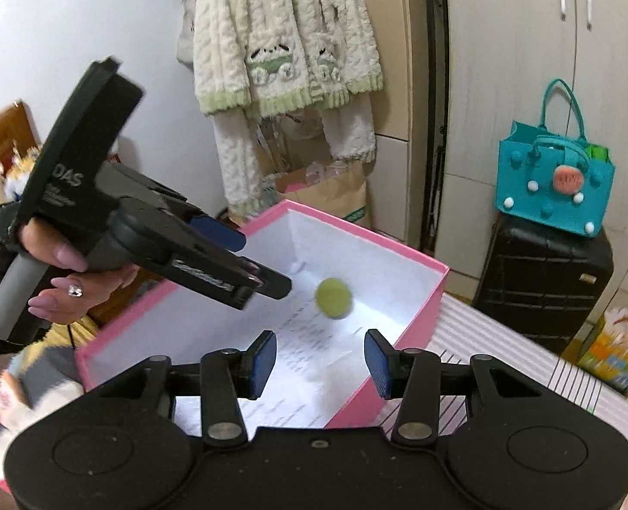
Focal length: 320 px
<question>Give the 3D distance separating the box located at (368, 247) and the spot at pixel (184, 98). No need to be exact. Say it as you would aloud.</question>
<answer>One thousand two hundred fifty millimetres</answer>
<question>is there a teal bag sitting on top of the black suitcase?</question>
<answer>Yes, it's on top.</answer>
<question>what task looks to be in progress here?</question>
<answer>Someone seems to be using hand-held grippers to handle a round green object in a pink-edged box.</answer>
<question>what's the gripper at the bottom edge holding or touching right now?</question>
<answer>Nothing, its jaws are open and empty.</answer>
